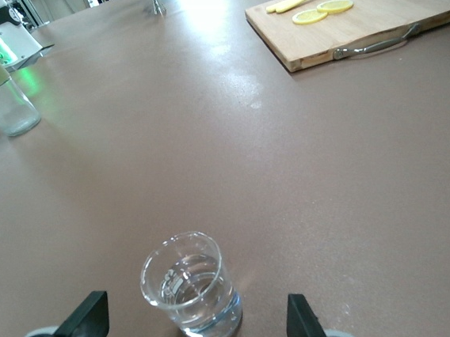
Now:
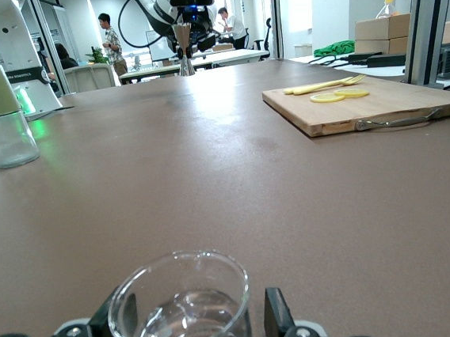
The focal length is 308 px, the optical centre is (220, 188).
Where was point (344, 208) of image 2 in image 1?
[312, 156]
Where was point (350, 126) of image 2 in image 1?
[328, 57]
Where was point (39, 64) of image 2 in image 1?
[4, 2]
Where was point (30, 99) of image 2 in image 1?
[8, 46]
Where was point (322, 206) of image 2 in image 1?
[294, 155]
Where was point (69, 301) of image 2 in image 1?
[109, 259]
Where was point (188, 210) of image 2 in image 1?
[185, 170]
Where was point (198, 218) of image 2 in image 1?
[194, 177]
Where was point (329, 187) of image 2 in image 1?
[303, 133]
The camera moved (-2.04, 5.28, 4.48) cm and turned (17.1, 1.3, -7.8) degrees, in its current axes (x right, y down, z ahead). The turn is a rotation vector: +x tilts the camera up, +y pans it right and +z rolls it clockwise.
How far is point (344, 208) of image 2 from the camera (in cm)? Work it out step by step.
In image 1: (312, 156)
Lens distortion: small
Without the rotation = (312, 156) rotated by (-17.1, -1.3, 7.8) degrees = (303, 261)
Shift in y = 261 - 208 = 53 px
Pixels from centre = 261 - 188 = 73 px
Depth = (focal length * move down - pixels from centre * move ahead) / shift = (308 * 5.28 - 73 * 4.48) / 53 = (1626.24 - 327.04) / 53 = 1299.2 / 53 = 24.5 cm
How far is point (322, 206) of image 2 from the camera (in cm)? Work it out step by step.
In image 1: (294, 155)
Lens distortion: small
Without the rotation = (294, 155) rotated by (-17.1, -1.3, 7.8) degrees = (285, 258)
Shift in y = 258 - 206 = 52 px
Pixels from centre = 258 - 188 = 70 px
Depth = (focal length * move down - pixels from centre * move ahead) / shift = (308 * 5.28 - 70 * 4.48) / 52 = (1626.24 - 313.6) / 52 = 1312.64 / 52 = 25.2 cm
